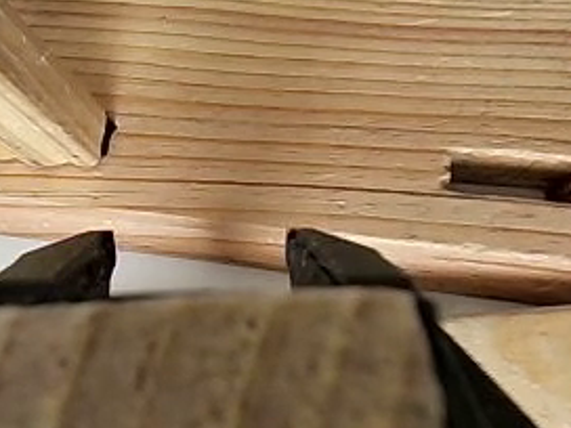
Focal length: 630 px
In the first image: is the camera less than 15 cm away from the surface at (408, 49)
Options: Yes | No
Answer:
No
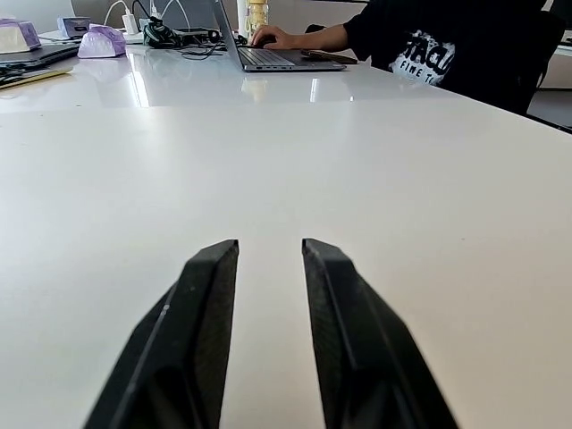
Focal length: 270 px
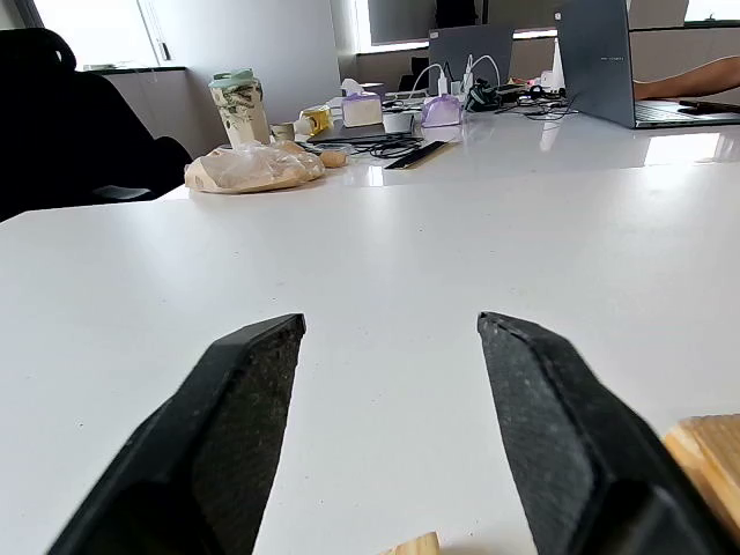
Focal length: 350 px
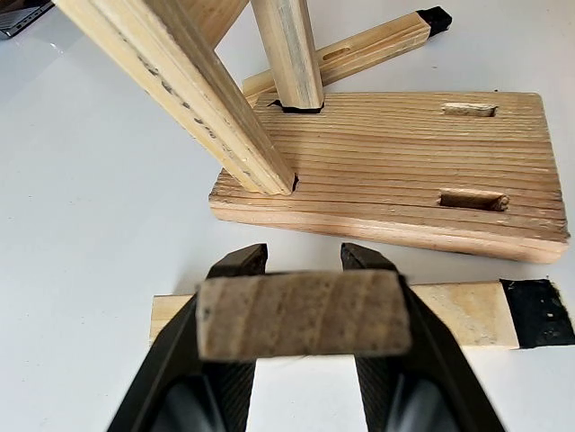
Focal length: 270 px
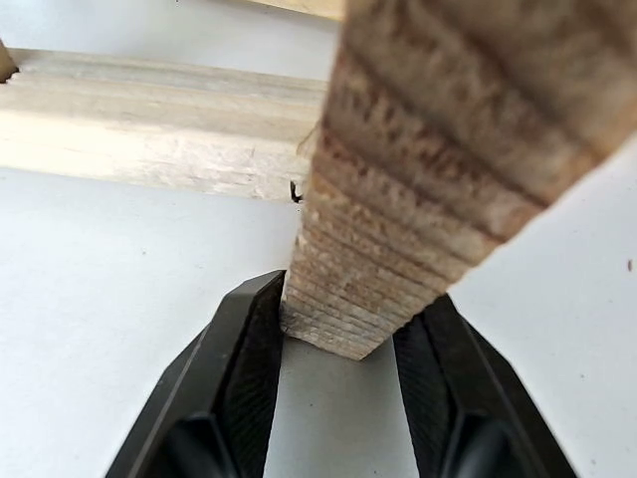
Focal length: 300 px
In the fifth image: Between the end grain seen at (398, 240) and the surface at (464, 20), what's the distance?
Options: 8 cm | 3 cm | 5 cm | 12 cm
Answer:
3 cm
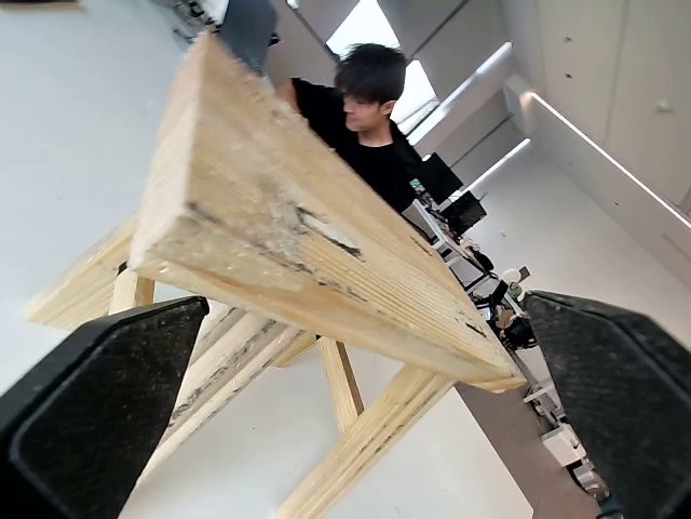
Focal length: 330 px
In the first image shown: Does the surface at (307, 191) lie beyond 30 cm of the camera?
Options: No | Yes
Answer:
No
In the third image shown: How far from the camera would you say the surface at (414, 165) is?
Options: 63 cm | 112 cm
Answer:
63 cm
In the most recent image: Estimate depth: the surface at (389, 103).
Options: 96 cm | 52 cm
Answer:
96 cm
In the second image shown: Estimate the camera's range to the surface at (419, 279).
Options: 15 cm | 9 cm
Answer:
15 cm
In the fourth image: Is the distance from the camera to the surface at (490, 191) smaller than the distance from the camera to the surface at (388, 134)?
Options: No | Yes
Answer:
Yes
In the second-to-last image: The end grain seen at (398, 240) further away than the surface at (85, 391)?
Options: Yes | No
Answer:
No
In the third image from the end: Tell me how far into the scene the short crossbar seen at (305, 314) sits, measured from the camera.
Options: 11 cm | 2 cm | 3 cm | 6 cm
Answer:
6 cm
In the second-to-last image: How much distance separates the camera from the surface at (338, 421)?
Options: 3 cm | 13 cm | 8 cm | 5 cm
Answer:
8 cm
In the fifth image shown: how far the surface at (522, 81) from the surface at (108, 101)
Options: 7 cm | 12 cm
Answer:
12 cm
